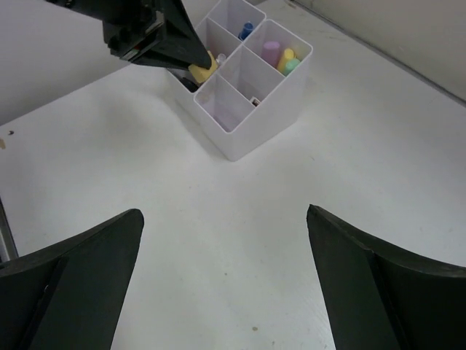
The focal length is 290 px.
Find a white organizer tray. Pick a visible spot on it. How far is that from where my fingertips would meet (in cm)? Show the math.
Where the fingertips would meet: at (224, 214), depth ~ 14.9 cm
White organizer tray: at (240, 74), depth ~ 45.1 cm
Ahead = object depth - fingertip depth = 45.1 - 14.9 = 30.2 cm
Right of the fingertips ~ 1.5 cm
Down from the fingertips ~ -18.0 cm
Straight-line distance = sqrt(ahead**2 + right**2 + down**2) = sqrt(30.2**2 + 1.5**2 + (-18.0)**2) = 35.2 cm
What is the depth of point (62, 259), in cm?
8.2
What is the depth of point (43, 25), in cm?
48.6
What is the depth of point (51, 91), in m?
0.565
